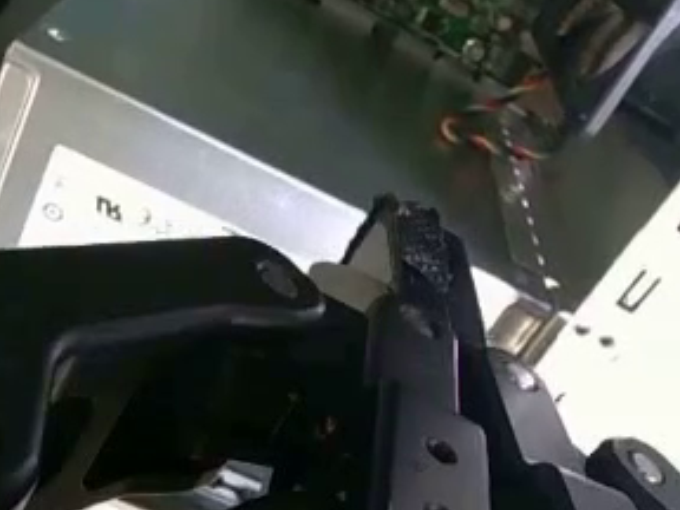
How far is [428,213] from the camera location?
156 mm

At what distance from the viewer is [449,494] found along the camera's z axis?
0.08 meters

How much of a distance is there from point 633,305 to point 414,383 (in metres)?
0.12

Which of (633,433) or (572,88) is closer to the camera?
(572,88)

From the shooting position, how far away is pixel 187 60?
0.797ft

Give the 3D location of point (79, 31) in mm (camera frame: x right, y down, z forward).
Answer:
(-61, -52, 224)

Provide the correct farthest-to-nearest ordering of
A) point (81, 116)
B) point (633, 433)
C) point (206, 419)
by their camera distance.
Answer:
point (633, 433)
point (81, 116)
point (206, 419)

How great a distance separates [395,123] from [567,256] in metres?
0.07

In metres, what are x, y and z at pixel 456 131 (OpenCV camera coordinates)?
(0.037, -0.039, 0.296)

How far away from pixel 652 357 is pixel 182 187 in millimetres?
279

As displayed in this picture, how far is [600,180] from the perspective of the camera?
240 mm

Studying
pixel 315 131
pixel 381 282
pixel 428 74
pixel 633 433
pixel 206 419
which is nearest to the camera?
pixel 206 419

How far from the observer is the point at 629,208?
214 mm

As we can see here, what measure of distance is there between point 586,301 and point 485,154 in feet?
0.31

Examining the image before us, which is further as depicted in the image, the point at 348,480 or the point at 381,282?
the point at 381,282

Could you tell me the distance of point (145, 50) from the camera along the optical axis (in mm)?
236

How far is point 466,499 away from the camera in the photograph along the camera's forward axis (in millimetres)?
85

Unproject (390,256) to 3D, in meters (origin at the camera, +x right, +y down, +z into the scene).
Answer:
(0.008, 0.000, 0.140)

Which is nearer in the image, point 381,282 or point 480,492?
point 480,492

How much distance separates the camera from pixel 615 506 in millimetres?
94

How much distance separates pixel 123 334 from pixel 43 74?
133 millimetres

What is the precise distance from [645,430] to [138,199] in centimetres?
31.1

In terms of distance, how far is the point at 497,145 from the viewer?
0.966 ft
